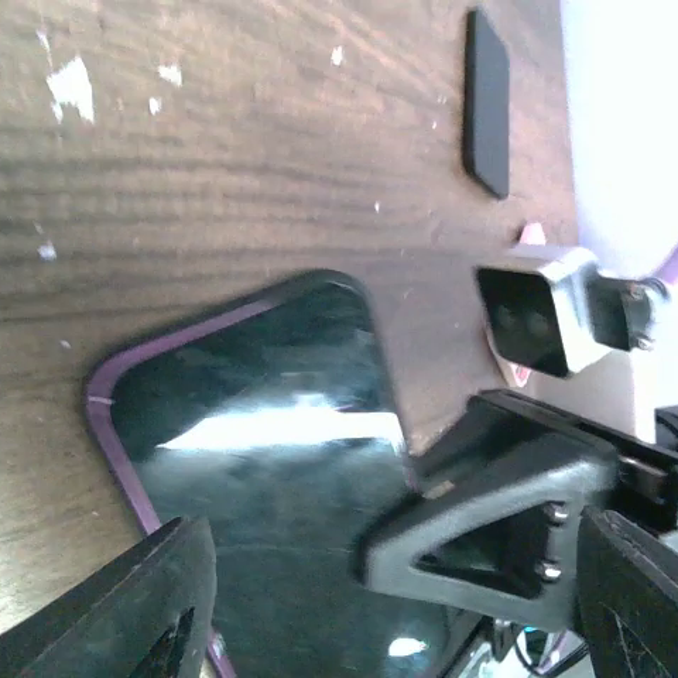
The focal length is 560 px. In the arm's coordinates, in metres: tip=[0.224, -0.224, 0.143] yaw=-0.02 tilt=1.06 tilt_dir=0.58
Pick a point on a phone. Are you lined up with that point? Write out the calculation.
Phone: at (249, 417)
Spot straight below the gripper: (31, 477)
Gap right in the image ≈ 0.020 m
Gap up in the image ≈ 0.019 m
Image right, in the arm's axes = (cos(yaw), sin(yaw)) = (cos(-0.02), sin(-0.02)) = (1.000, -0.020)
Image up, in the arm's axes = (-sin(yaw), cos(yaw)) = (0.020, 1.000)
Move = gap right · image right + gap up · image up = 0.020 · (1.000, -0.020) + 0.019 · (0.020, 1.000) = (0.020, 0.019) m
Goal = tip + move = (0.224, -0.224) + (0.020, 0.019) = (0.244, -0.205) m
Length of the move = √(0.020² + 0.019²) = 0.028 m
Lined up (within 0.02 m)? 0.028 ≥ 0.02, so no
